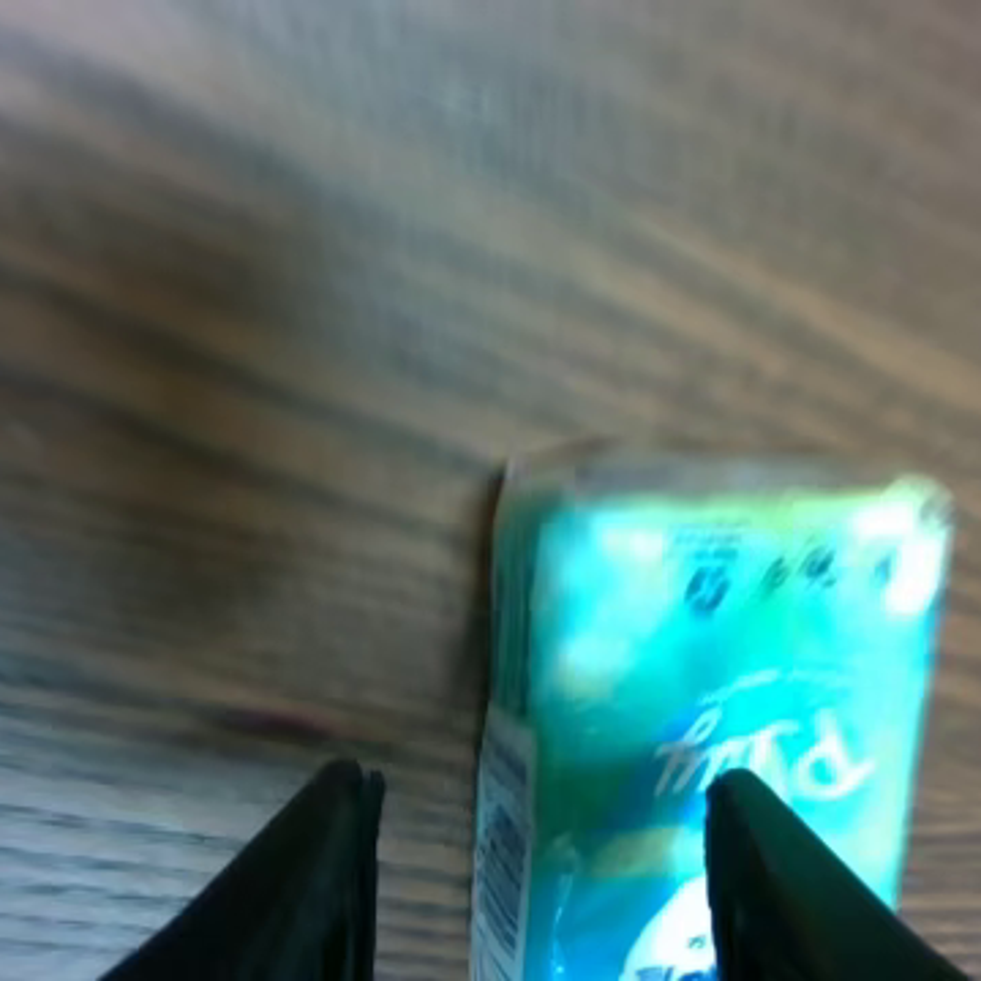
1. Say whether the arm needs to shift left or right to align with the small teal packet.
Right
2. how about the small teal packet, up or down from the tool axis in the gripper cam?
Up
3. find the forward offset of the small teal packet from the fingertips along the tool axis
0.9 centimeters
